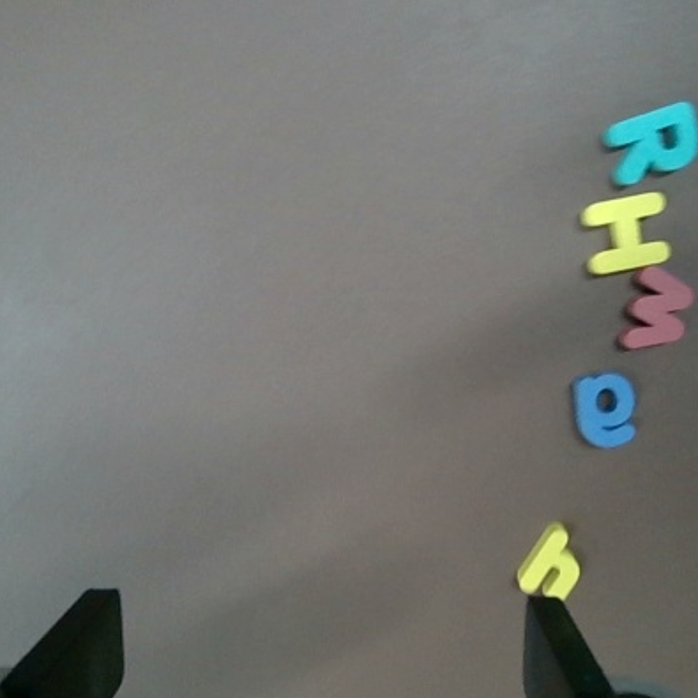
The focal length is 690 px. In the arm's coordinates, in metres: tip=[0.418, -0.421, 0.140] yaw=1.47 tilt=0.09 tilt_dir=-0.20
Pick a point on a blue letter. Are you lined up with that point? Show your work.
Blue letter: pixel (603, 398)
Going straight down, the gripper lands at: (347, 449)
Error right in the image ≈ 0.113 m
Error up in the image ≈ 0.022 m
Image right, in the arm's axes = (cos(yaw), sin(yaw)) = (cos(1.47), sin(1.47)) = (0.101, 0.995)
Image up, in the arm's axes = (-sin(yaw), cos(yaw)) = (-0.995, 0.101)
Move = error right * image right + error up * image up = 0.113 * (0.101, 0.995) + 0.022 * (-0.995, 0.101) = (-0.010, 0.115) m
New position = tip + move = (0.418, -0.421) + (-0.010, 0.115) = (0.408, -0.306) m
Distance to move = sqrt((-0.010)^2 + 0.115^2) = 0.115 m
Lined up (within 0.02 m)? 0.115 >= 0.02, so no
